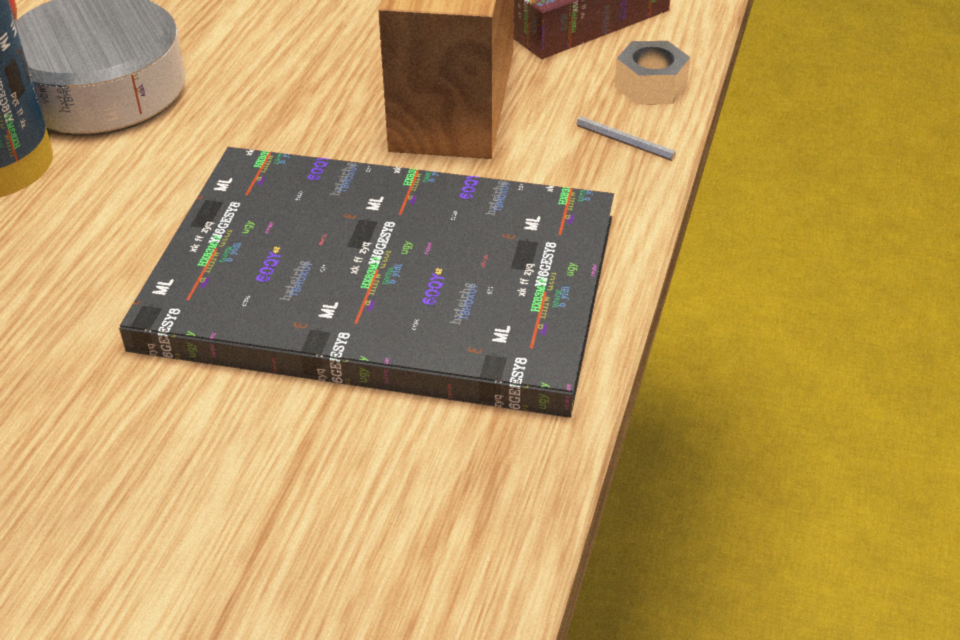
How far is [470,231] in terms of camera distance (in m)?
0.523

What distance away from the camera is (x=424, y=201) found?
1.767 feet

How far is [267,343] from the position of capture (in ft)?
1.558

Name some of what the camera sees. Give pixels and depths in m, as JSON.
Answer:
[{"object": "block", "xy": [445, 74], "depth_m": 0.555}, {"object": "can", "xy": [101, 63], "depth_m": 0.582}]

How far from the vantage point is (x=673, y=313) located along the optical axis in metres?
1.699

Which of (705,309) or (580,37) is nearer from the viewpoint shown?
(580,37)

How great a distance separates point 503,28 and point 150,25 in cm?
17.4

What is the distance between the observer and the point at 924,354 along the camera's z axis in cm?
163.9

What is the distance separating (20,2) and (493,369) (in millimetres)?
401

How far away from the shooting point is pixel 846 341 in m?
1.657

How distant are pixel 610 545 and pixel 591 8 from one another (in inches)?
34.76

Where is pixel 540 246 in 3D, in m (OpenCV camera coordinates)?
(0.025, -0.031, 0.516)

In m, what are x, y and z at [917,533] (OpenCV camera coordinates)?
(0.504, 0.246, 1.427)

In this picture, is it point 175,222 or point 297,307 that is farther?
point 175,222

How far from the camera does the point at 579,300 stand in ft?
1.613

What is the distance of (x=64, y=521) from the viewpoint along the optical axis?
16.96 inches

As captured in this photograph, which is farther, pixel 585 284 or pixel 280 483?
pixel 585 284

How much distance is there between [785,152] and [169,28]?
1.510 metres
